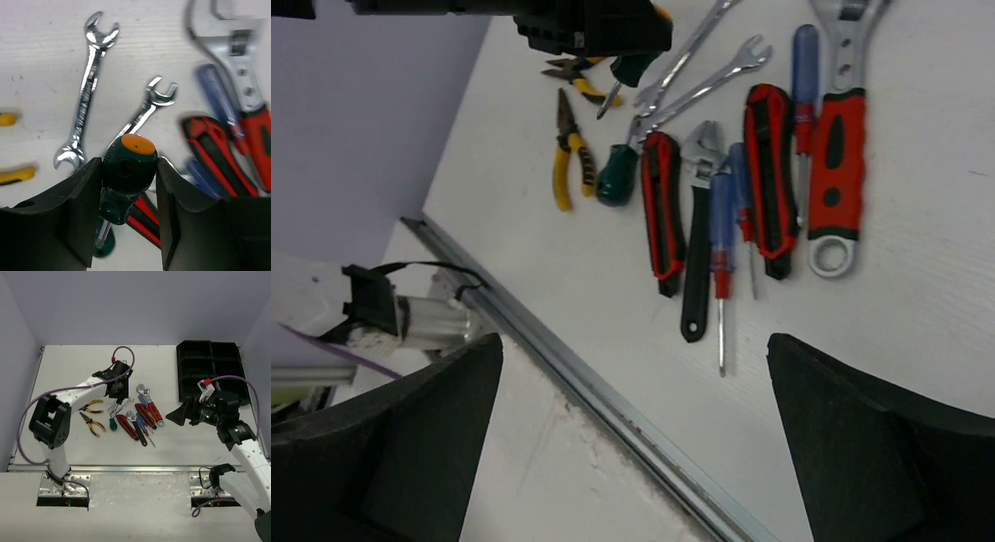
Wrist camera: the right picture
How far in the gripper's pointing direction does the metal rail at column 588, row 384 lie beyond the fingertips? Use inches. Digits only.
5.1
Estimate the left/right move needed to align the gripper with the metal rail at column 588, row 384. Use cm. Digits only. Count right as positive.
-4.6
